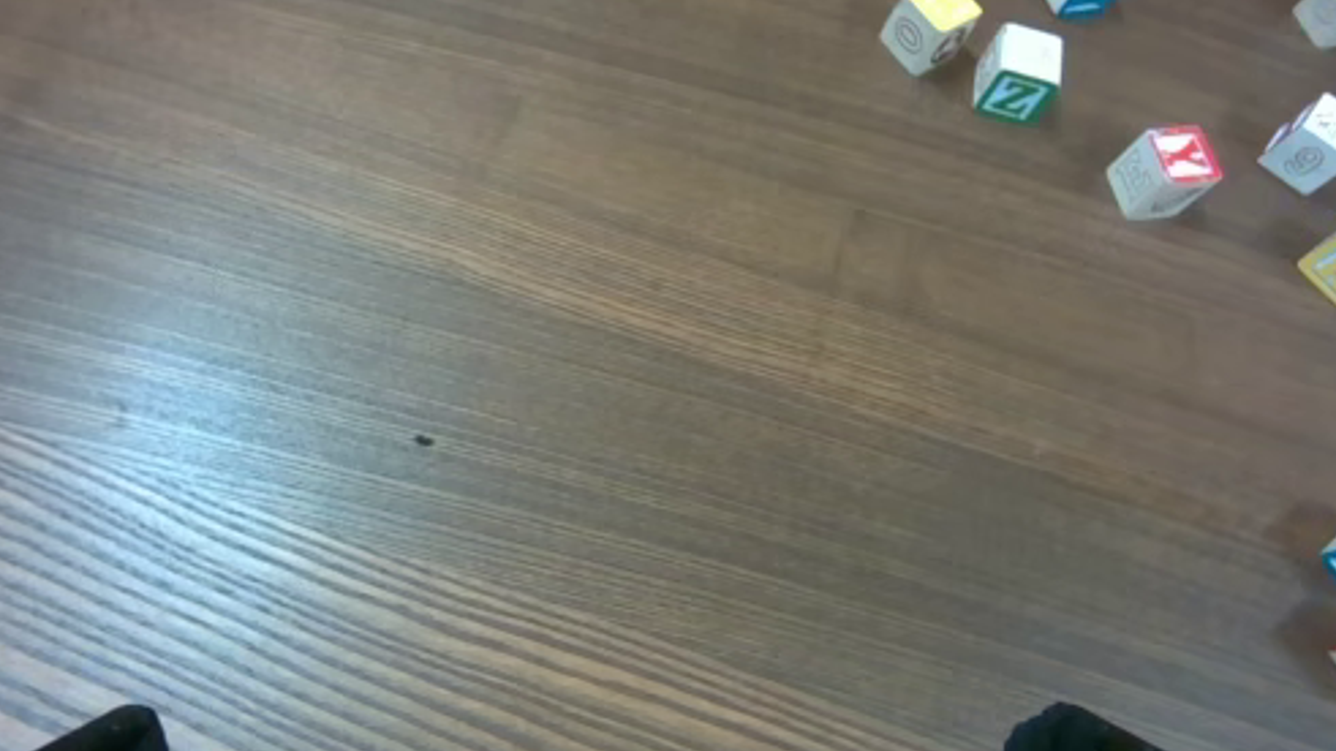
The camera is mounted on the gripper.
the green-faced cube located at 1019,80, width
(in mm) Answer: 38mm
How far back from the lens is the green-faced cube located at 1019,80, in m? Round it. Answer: 0.42m
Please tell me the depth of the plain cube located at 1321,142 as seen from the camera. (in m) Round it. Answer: 0.43m
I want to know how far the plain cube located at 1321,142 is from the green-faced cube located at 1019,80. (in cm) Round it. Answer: 15cm
